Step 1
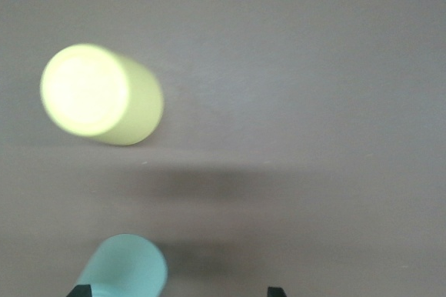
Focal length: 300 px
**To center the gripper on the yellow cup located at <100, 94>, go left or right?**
left

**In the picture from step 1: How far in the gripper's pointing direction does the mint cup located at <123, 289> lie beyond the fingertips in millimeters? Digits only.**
53

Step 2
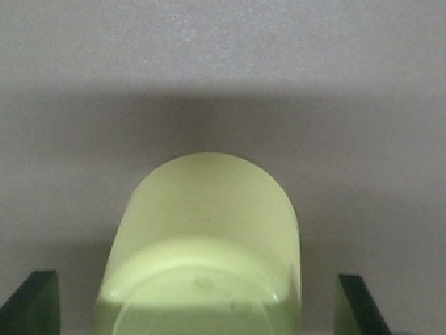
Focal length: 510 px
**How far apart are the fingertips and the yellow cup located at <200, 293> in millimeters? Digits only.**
35

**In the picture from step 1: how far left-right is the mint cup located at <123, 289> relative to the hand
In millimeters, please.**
46 to the left

